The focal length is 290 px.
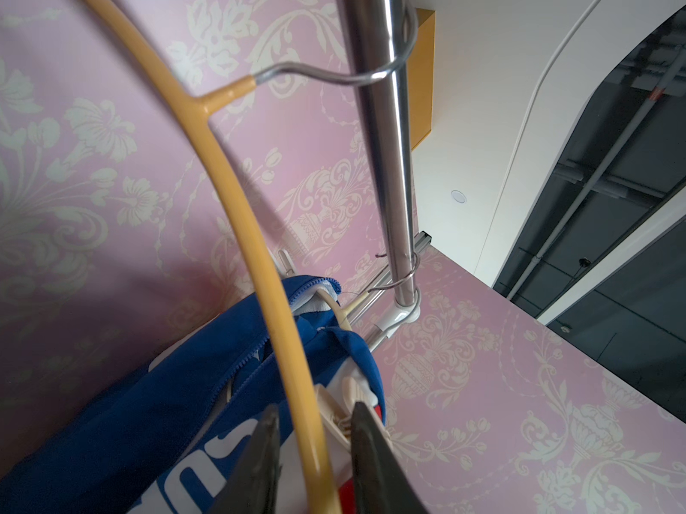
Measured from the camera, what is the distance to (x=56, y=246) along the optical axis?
226 millimetres

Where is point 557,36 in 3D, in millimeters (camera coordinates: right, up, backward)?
(880, 857, -1271)

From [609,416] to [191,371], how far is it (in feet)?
2.402

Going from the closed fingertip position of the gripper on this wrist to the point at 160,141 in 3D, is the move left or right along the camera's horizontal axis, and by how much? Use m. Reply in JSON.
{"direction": "left", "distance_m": 0.155}

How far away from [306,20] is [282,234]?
9.51 inches

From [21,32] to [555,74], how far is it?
1.793m

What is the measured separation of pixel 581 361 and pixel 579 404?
78 mm

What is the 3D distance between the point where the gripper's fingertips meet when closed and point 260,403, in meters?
0.117

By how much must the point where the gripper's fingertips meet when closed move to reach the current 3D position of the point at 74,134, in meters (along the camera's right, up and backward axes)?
(-0.194, 0.136, -0.102)

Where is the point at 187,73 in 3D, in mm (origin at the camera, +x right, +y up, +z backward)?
(-132, 145, -230)

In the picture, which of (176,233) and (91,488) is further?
(176,233)

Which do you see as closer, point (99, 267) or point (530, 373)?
point (99, 267)

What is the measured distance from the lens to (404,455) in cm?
61.9

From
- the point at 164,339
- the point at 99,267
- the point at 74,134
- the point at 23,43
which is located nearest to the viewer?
the point at 23,43

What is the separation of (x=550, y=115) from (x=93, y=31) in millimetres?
1876

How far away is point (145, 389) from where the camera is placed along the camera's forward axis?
0.763 feet

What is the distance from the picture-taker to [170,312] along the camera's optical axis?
1.162 ft

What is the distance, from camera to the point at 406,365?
0.691 m

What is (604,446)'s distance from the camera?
568 millimetres

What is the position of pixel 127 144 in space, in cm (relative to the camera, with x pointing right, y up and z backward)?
(-18.2, 8.8, -22.5)

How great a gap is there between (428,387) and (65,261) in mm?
665

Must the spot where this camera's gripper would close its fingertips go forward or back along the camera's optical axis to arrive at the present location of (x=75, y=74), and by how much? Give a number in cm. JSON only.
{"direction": "forward", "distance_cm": 8.6}

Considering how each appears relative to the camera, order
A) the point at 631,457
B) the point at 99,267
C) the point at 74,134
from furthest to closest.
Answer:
the point at 631,457, the point at 99,267, the point at 74,134

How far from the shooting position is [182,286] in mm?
345

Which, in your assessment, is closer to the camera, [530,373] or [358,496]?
[358,496]

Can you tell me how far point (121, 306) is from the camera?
11.86 inches

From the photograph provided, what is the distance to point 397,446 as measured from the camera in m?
0.628
